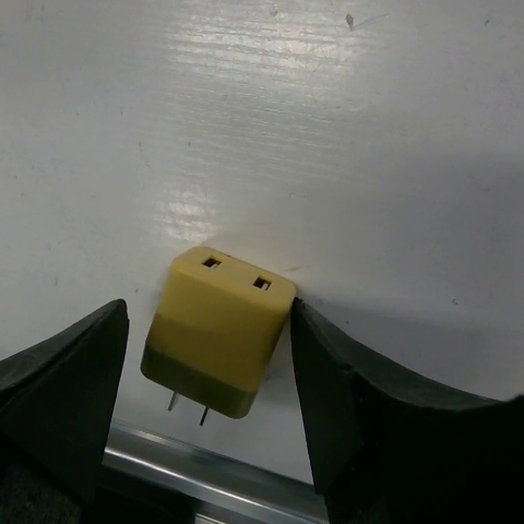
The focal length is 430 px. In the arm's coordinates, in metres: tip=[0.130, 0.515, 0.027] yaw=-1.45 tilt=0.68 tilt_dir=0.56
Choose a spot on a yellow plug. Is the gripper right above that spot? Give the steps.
Yellow plug: pixel (225, 308)
Spot straight below the gripper: (207, 312)
Gap right in the image ≈ 0.012 m
Gap up in the image ≈ 0.009 m
Image right, in the arm's axes = (cos(yaw), sin(yaw)) = (cos(-1.45), sin(-1.45)) = (0.121, -0.993)
Image up, in the arm's axes = (-sin(yaw), cos(yaw)) = (0.993, 0.121)
Move = gap right × image right + gap up × image up = 0.012 × (0.121, -0.993) + 0.009 × (0.993, 0.121) = (0.010, -0.011) m
Goal = tip + move = (0.130, 0.515) + (0.010, -0.011) = (0.140, 0.504) m
Distance to move = √(0.010² + (-0.011)²) = 0.015 m
Lined up (within 0.02 m)? 0.015 < 0.02, so yes
